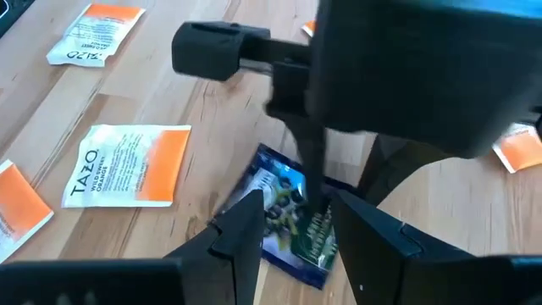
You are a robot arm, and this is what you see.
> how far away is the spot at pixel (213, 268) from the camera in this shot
It's about 4.6 cm away.
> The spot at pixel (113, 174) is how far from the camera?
Roughly 19.1 cm from the viewpoint.
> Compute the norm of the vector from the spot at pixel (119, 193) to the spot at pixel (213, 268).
Best guess: 16.8 cm.
